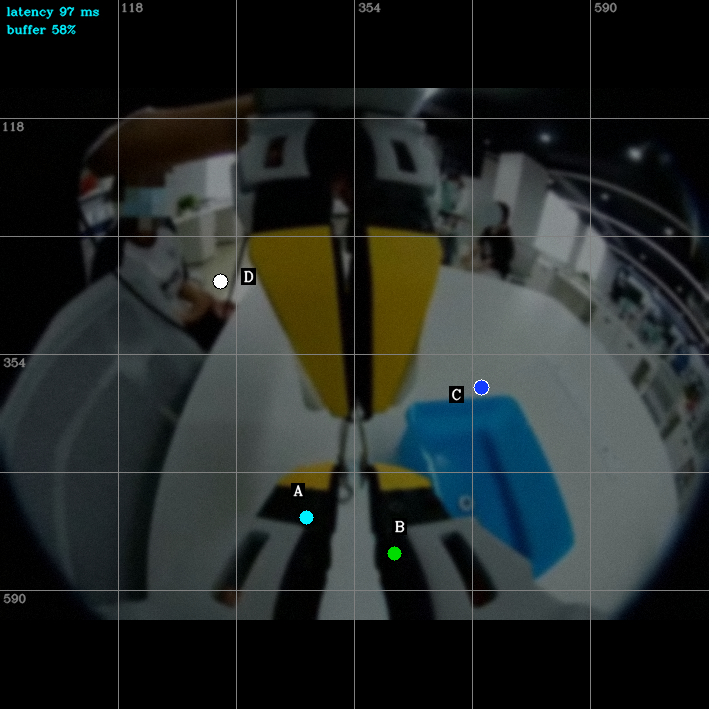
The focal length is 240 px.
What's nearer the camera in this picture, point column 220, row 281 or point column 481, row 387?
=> Point column 481, row 387, it seems.
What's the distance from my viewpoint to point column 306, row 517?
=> Roughly 2.6 inches from the viewpoint.
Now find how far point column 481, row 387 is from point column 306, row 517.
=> It's about 11.0 inches.
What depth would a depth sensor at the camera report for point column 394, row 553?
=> 1.9 inches or so.
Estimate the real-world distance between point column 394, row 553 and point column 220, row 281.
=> It's about 103.5 inches.
